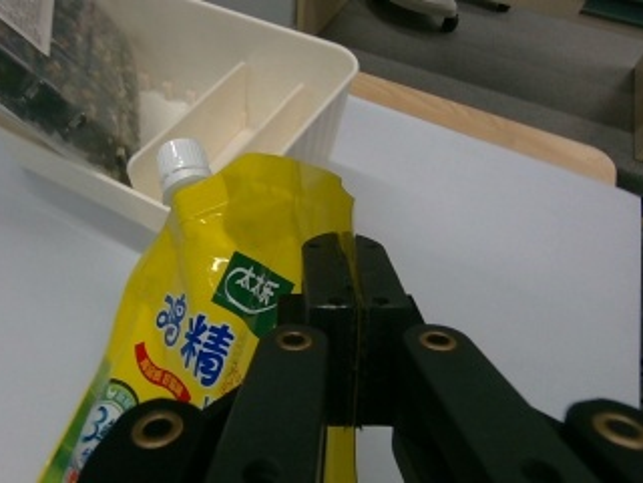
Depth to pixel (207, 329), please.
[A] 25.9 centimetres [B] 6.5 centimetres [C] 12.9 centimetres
C
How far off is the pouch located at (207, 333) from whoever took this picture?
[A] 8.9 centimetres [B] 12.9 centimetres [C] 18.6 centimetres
B
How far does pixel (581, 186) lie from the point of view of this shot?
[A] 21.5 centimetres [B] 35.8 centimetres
B
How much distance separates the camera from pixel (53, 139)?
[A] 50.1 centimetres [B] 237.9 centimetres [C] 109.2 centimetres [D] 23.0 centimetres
D
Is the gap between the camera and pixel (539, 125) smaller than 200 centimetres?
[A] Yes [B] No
A
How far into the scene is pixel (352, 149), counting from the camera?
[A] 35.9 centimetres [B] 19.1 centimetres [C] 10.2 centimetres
A
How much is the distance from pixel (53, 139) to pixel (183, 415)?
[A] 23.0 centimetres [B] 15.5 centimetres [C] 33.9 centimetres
A
